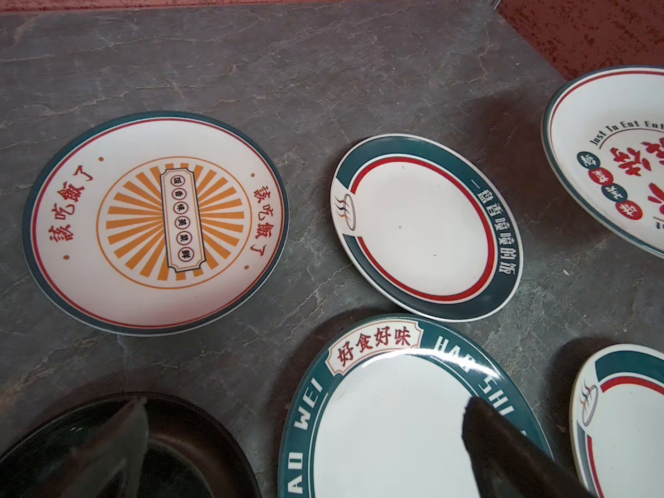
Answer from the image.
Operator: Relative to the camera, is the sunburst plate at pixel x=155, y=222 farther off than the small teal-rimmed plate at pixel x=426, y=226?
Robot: no
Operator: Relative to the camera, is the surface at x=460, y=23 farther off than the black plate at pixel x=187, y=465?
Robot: yes
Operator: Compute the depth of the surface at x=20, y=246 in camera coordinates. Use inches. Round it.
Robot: 8 in
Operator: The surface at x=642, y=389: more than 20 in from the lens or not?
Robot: no
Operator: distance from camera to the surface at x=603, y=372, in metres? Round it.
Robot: 0.28 m
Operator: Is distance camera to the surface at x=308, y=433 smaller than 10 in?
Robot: yes
